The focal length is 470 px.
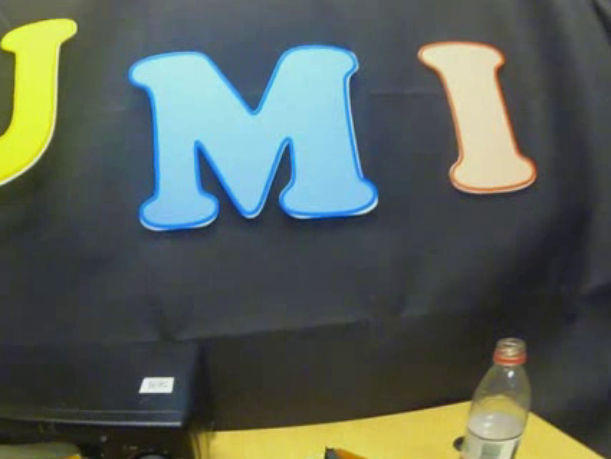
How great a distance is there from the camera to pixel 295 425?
2.046ft

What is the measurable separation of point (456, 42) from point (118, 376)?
2.432ft

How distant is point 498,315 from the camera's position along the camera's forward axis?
684 millimetres

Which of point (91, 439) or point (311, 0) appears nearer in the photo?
point (91, 439)

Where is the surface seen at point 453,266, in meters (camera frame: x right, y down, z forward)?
(0.224, 0.058, 0.665)

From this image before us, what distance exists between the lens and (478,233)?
67.5 centimetres

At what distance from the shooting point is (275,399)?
61.6 centimetres

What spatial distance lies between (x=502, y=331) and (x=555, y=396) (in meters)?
0.20

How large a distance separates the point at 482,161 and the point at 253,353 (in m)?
0.47

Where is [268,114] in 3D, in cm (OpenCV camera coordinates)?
(-4.6, -18.0, 61.9)

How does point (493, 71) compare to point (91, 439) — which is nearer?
point (91, 439)

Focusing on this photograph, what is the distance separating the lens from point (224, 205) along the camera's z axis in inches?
23.87

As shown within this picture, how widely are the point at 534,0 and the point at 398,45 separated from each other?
388mm

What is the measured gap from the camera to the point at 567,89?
722 millimetres

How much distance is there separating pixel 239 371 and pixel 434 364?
0.30m

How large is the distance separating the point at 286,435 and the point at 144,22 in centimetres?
71.7

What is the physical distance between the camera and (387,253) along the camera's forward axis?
25.45 inches

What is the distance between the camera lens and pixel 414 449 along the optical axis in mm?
543

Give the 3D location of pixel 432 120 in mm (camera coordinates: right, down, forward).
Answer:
(198, -188, 669)

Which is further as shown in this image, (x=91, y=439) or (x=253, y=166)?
(x=253, y=166)

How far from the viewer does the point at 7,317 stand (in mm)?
544
